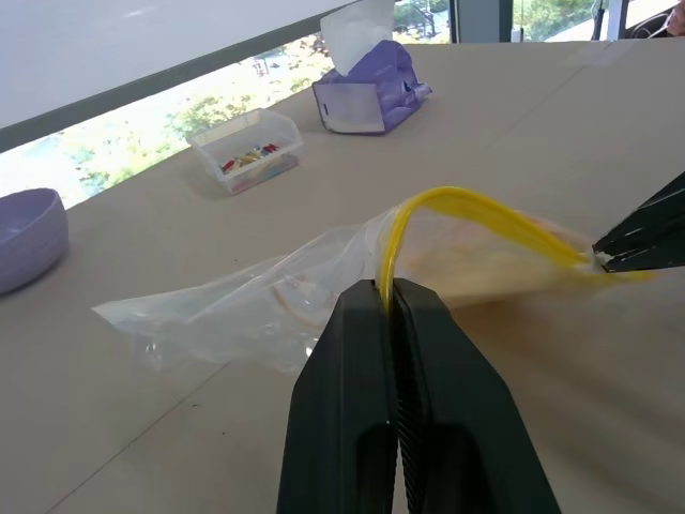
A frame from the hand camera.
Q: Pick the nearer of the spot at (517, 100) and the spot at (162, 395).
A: The spot at (162, 395)
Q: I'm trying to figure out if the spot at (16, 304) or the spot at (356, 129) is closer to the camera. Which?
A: The spot at (16, 304)
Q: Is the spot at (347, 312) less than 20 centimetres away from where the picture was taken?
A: Yes
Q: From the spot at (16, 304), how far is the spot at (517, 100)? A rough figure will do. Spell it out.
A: Fifty-one centimetres
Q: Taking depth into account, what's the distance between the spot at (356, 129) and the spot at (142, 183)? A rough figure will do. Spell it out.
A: Twenty-six centimetres
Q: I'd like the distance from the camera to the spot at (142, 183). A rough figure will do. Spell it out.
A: Fifty centimetres
